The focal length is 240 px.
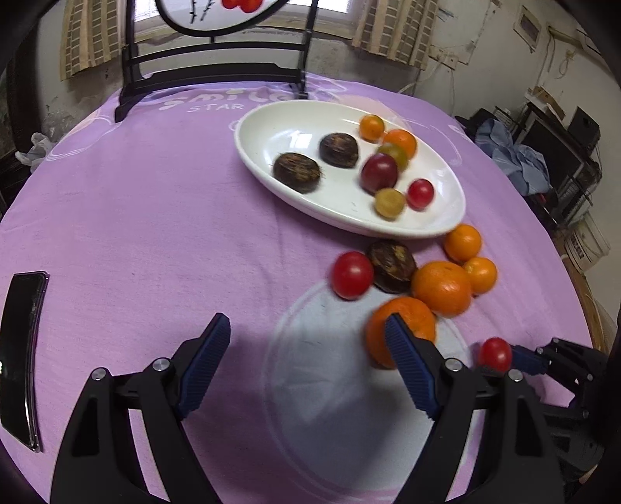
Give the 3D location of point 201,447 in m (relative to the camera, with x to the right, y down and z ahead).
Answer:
(-0.057, 0.104, 0.088)

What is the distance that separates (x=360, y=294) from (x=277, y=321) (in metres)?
0.05

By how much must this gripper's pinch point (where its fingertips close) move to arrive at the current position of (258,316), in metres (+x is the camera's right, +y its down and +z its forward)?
(-0.030, 0.003, 0.011)

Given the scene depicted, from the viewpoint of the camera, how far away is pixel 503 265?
21.0 centimetres

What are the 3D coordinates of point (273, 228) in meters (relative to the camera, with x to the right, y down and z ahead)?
(-0.026, -0.021, 0.182)

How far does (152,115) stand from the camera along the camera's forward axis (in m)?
0.27

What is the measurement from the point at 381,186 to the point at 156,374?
0.21m

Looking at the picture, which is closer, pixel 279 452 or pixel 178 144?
pixel 279 452

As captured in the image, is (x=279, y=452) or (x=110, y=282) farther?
(x=110, y=282)

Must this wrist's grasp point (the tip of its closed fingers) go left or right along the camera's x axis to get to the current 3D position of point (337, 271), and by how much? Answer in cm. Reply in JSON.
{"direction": "right", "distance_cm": 2.0}

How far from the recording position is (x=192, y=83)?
1.067 feet

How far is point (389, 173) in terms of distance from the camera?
19.9 centimetres

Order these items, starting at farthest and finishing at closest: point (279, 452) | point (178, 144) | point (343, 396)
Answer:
1. point (178, 144)
2. point (343, 396)
3. point (279, 452)

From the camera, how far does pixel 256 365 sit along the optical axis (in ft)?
0.41

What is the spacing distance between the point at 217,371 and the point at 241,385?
0.054 ft

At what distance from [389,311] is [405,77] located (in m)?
1.22

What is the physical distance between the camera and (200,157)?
0.725 feet

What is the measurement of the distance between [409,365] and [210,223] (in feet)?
0.54

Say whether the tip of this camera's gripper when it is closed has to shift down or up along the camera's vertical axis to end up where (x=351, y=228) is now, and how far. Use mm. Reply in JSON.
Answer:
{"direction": "up", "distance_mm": 53}

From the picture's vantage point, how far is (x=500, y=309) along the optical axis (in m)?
0.17

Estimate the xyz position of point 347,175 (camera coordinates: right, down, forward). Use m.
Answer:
(0.041, -0.081, 0.231)

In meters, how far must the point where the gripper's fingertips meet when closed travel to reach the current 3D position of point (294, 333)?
0.02

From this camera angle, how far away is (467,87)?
0.84m

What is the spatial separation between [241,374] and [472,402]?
0.11m

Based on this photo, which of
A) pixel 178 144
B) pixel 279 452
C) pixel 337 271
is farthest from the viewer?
pixel 178 144

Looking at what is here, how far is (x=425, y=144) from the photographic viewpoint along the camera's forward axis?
27.8 centimetres

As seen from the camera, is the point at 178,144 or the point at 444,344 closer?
the point at 444,344
